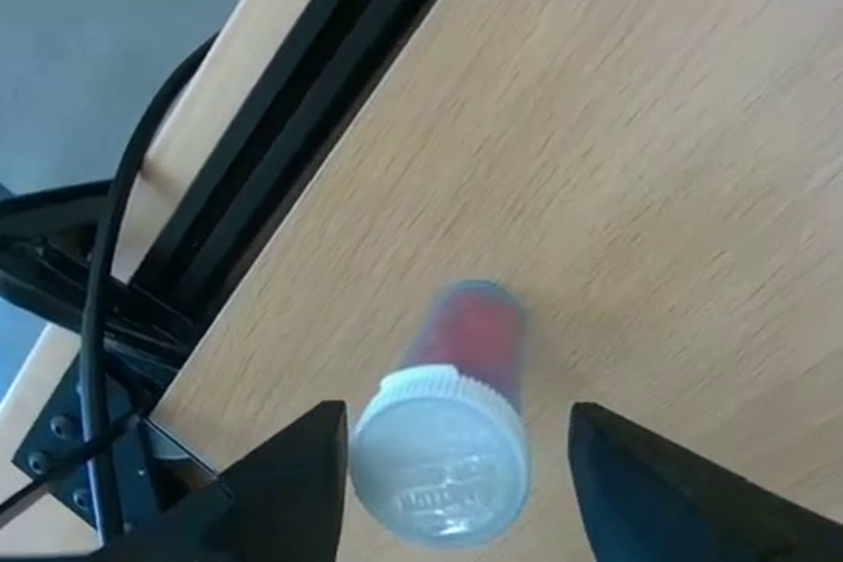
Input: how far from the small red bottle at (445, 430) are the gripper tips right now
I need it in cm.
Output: Roughly 2.2 cm.
